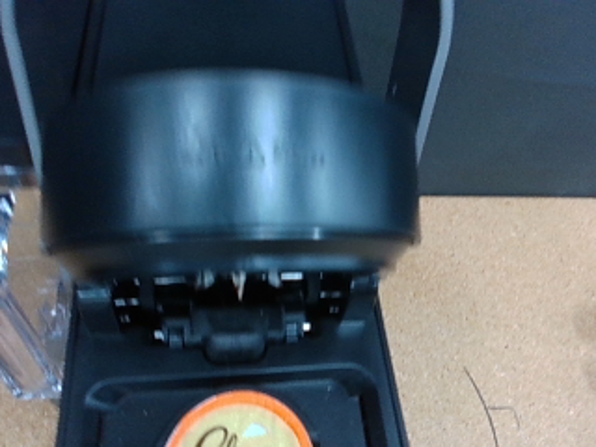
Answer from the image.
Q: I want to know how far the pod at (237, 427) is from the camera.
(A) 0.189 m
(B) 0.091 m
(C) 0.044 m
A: A
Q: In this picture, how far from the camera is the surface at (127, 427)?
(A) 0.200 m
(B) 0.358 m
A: A
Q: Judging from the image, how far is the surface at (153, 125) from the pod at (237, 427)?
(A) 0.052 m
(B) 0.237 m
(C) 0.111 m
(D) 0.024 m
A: C
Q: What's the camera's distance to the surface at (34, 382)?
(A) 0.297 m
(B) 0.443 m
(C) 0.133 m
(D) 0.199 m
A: A
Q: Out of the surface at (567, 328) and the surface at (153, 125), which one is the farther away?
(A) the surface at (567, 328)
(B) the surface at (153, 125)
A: A
